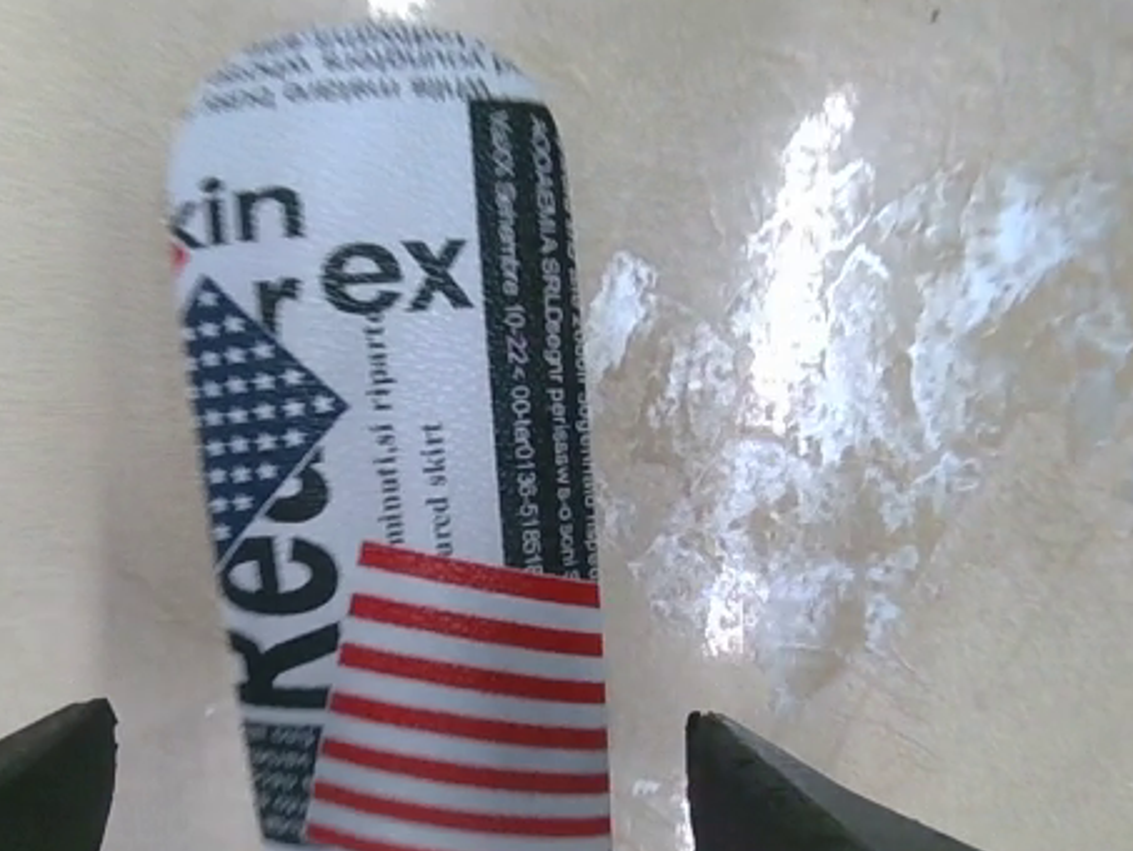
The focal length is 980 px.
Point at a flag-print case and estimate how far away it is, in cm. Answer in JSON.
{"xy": [371, 188], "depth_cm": 13.5}
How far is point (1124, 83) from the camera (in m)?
0.165
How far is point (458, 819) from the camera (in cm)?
15.5
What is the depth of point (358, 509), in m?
0.142
